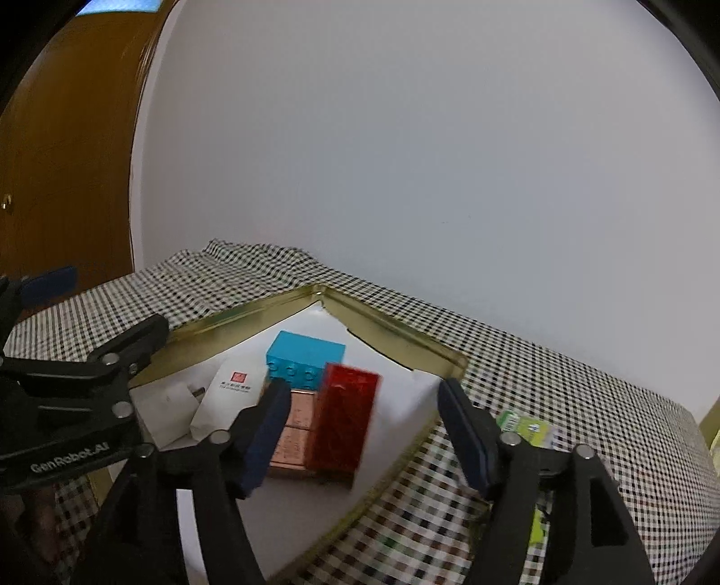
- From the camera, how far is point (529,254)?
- About 365mm
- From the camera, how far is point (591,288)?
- About 332mm
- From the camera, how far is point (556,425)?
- About 254mm
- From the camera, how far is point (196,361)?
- About 241mm
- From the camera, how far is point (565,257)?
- About 338mm
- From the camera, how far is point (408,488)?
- About 183mm
